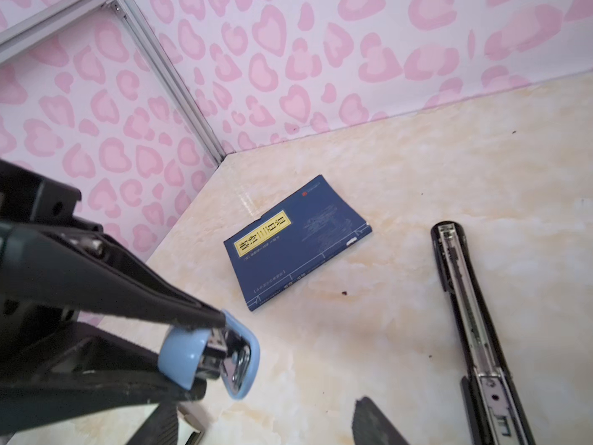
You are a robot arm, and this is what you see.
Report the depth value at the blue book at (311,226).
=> The camera is 400mm from the blue book at (311,226).
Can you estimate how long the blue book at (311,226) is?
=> About 182mm.
